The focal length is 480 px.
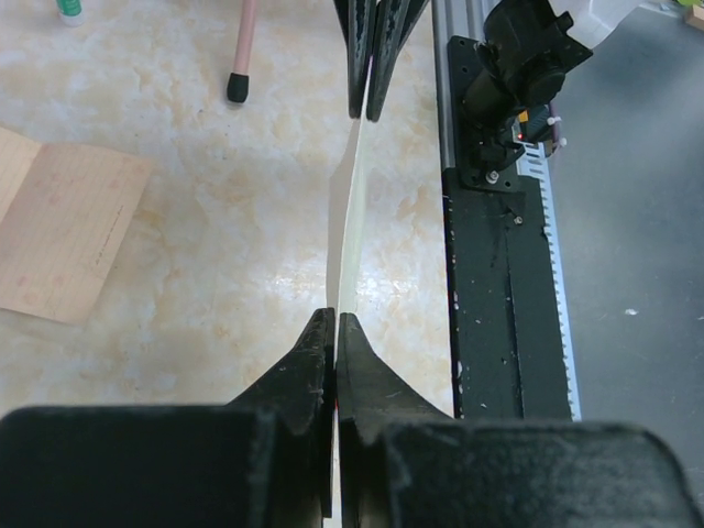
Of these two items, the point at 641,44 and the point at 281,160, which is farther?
the point at 641,44

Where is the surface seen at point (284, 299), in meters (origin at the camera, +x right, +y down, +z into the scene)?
(-0.058, 0.031, 0.407)

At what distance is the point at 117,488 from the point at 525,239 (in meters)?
0.515

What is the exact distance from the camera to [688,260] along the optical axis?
573 millimetres

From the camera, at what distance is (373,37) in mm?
156

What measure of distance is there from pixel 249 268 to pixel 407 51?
1.055 ft

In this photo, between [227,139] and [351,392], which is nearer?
[351,392]

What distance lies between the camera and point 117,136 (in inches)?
15.93

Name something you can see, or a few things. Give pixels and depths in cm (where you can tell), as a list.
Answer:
- pink stick (241, 50): 42.8 cm
- tan squared sheet (3, 226): 35.1 cm
- pale sheet (350, 220)

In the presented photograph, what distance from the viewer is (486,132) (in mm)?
519

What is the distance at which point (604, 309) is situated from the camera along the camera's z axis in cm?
51.0

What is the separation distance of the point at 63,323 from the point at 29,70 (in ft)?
0.747

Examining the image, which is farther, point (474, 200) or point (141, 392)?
point (474, 200)

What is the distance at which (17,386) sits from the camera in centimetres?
32.5

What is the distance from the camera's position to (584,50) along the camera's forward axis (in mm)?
408

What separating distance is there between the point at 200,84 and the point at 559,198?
40.1 centimetres

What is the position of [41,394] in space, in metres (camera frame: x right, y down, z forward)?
(-0.222, 0.093, 0.328)

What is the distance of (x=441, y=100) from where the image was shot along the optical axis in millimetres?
538
